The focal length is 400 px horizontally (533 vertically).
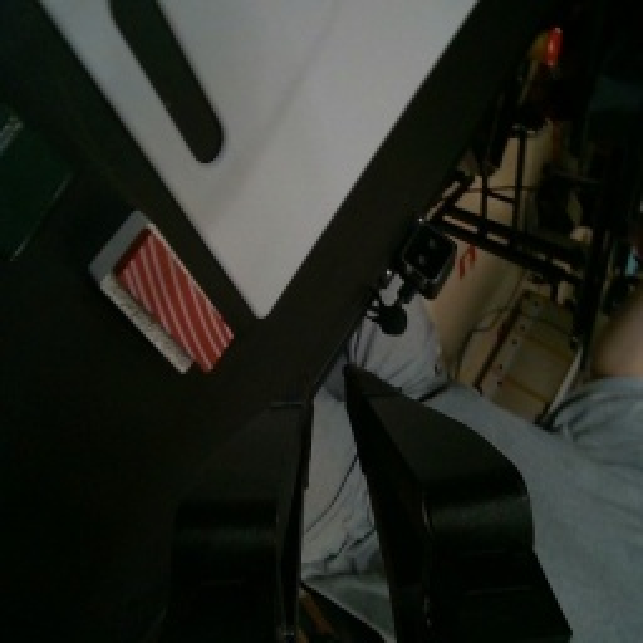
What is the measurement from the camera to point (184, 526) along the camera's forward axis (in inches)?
2.77

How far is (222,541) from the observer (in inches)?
2.74

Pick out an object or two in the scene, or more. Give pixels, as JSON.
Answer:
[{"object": "white board", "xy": [300, 126]}]
